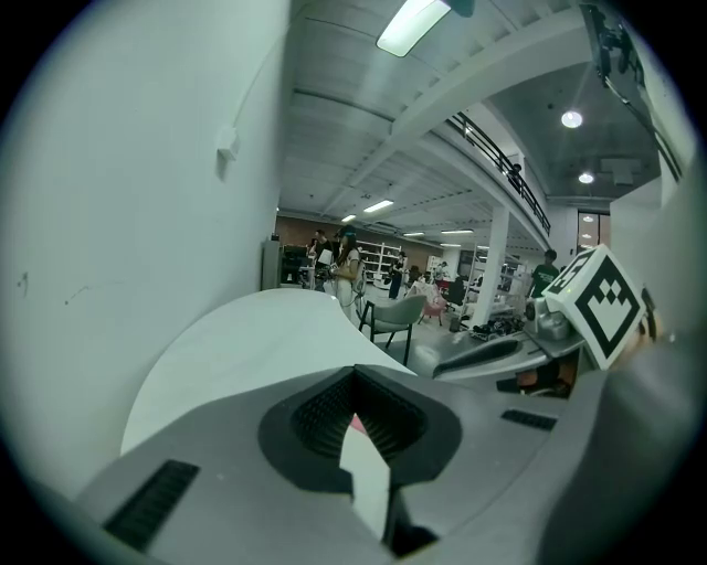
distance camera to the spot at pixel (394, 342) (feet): 6.6
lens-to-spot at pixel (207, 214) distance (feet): 1.3
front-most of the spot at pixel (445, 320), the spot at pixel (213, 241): spot at pixel (213, 241)
